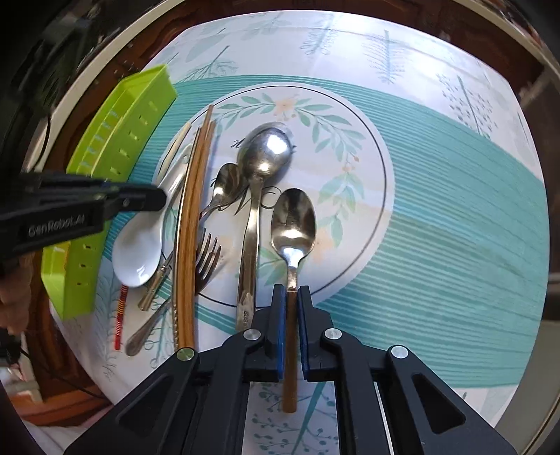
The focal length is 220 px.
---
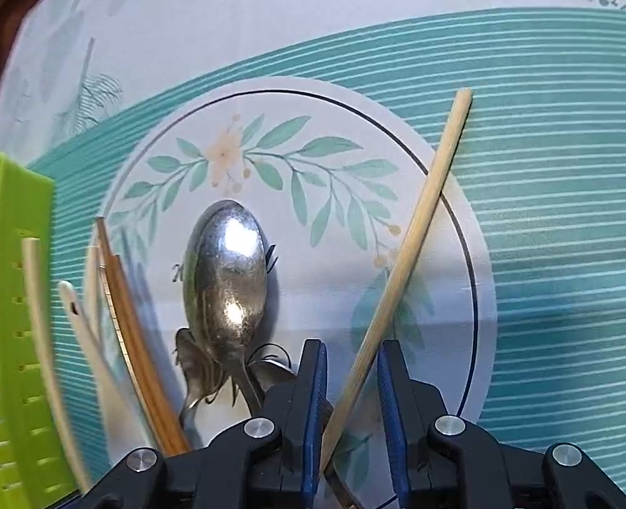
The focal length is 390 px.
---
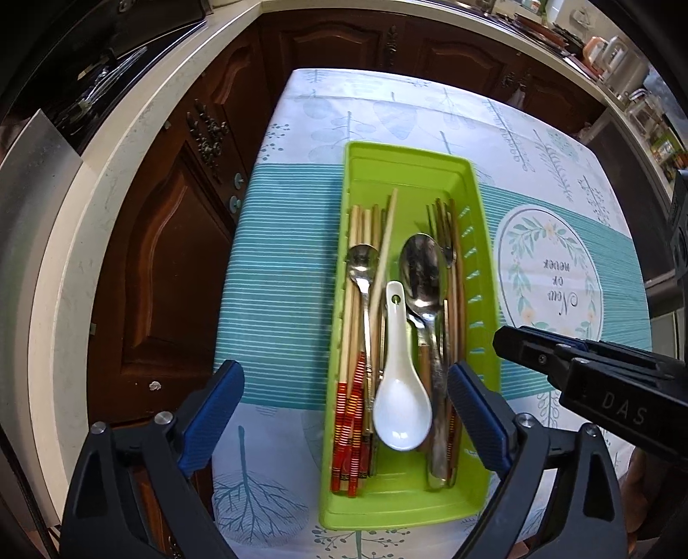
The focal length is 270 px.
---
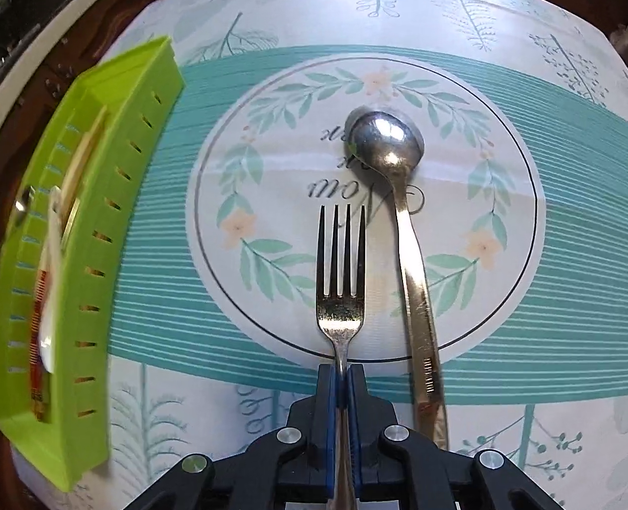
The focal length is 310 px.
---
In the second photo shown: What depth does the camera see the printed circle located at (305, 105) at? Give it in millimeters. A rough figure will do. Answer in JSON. {"value_mm": 146}
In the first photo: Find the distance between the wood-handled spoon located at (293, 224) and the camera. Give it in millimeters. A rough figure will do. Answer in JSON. {"value_mm": 131}
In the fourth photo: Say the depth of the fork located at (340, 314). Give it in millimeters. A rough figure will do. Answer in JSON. {"value_mm": 133}
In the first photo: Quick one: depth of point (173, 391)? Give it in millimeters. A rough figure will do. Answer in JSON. {"value_mm": 48}
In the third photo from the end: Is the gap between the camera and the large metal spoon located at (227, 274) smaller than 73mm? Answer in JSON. {"value": false}
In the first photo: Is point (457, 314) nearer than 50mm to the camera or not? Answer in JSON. {"value": false}
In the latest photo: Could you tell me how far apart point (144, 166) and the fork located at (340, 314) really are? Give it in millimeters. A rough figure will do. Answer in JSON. {"value_mm": 159}
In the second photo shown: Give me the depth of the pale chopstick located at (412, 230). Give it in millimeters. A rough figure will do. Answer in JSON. {"value_mm": 126}
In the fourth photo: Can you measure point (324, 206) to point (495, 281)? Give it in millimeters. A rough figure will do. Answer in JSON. {"value_mm": 93}
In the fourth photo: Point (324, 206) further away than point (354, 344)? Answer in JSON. {"value": true}
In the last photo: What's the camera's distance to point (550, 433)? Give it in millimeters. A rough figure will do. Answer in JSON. {"value_mm": 103}
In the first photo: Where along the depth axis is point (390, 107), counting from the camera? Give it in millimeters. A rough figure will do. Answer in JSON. {"value_mm": 146}
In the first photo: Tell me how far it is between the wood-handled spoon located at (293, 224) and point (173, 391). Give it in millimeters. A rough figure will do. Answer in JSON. {"value_mm": 108}
